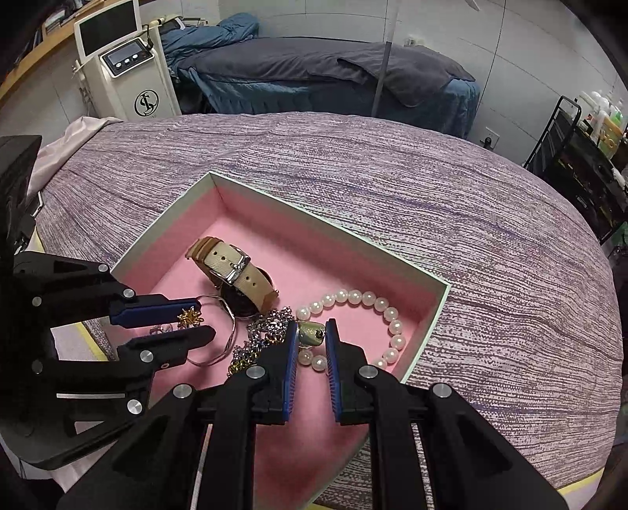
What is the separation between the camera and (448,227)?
7.05 inches

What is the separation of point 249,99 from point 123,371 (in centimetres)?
109.9

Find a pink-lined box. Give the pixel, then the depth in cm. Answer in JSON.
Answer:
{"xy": [325, 225], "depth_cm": 13.7}

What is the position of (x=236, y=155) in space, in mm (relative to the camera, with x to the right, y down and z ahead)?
(-93, -132, 259)

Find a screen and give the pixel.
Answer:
(126, 53)

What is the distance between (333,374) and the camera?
0.080m

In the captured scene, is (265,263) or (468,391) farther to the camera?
(265,263)

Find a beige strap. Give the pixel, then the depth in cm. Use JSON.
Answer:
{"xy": [236, 267], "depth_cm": 12.3}

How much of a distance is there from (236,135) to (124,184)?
0.632 ft

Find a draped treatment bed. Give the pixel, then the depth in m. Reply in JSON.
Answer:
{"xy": [314, 71], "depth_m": 0.561}

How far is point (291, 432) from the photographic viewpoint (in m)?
0.119

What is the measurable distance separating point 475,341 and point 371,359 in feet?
0.245

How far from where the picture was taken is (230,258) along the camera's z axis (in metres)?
0.123

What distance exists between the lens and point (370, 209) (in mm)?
200

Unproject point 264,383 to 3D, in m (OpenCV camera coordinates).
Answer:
(-0.017, 0.041, 0.075)

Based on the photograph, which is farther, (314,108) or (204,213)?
(314,108)

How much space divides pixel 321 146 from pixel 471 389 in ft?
0.898

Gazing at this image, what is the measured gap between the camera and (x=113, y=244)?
211mm

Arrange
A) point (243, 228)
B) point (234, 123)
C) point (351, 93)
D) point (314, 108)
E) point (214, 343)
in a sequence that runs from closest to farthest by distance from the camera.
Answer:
point (214, 343), point (243, 228), point (234, 123), point (351, 93), point (314, 108)

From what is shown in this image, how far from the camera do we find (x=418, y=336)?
0.112m

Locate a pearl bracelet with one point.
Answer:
(376, 301)

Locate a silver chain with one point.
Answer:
[267, 330]

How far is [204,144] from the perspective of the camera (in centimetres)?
30.1
